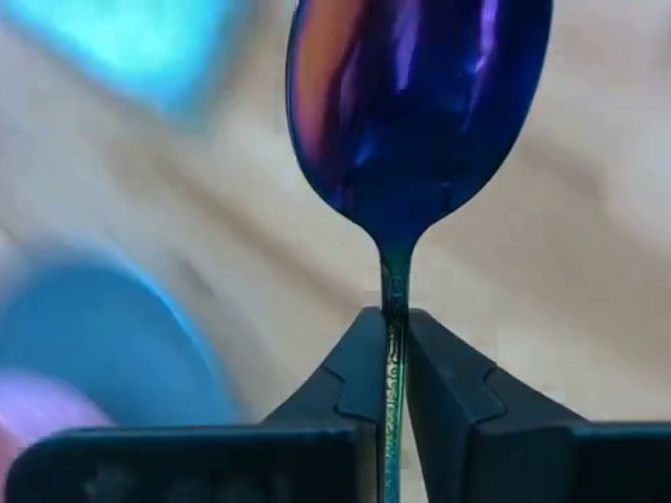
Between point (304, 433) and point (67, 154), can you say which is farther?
point (67, 154)

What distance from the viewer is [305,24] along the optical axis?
89 mm

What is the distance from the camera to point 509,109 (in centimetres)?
8.8

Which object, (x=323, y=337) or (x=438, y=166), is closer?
(x=438, y=166)

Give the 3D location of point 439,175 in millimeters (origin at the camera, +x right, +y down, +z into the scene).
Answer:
(21, -15, 90)

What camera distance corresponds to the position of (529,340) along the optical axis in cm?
18.0

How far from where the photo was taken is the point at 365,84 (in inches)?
3.45

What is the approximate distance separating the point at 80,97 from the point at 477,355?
0.306 meters

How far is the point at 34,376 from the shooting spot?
1.013ft

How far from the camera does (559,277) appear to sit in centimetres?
17.5

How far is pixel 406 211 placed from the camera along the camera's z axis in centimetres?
9.2

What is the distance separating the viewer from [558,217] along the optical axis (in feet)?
0.572

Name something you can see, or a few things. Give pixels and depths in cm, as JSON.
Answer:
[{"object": "purple-headed spoon", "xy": [418, 98], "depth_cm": 8.7}]

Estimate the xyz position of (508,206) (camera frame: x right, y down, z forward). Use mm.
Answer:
(71, -19, 182)

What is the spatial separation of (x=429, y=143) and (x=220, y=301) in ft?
0.601

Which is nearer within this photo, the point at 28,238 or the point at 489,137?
the point at 489,137

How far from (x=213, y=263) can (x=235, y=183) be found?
0.045 metres

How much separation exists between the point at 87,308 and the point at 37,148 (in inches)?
4.63
